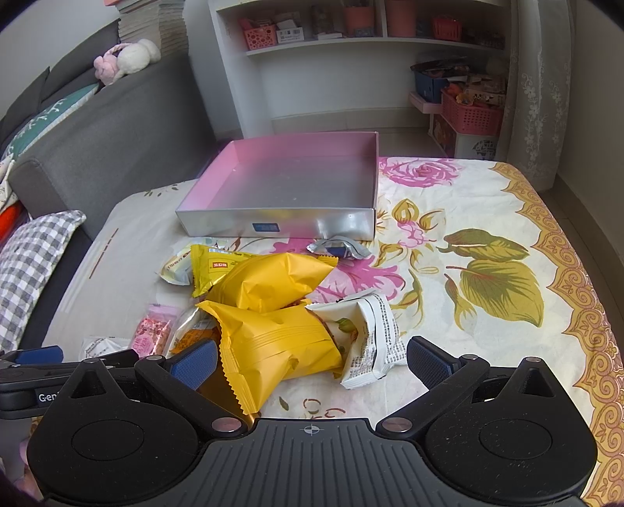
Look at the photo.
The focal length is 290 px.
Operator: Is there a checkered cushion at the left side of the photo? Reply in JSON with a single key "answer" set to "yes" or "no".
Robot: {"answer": "yes"}
Operator: What's the range from the camera to point (x=511, y=309)?
Robot: 24.4 cm
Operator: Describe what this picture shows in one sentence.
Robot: A black gripper reaches toward a table with a floral cloth, where a pile of yellow, white and other packets lies in front of an open pink and silver box, with a grey sofa and shelves behind.
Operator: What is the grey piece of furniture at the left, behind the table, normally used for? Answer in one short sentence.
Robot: It is a sofa, normally used for sitting or lounging on.
Operator: Along the viewing direction, how far away is the small crumpled silver wrapper near (x=338, y=248)?
Robot: 29.9 cm
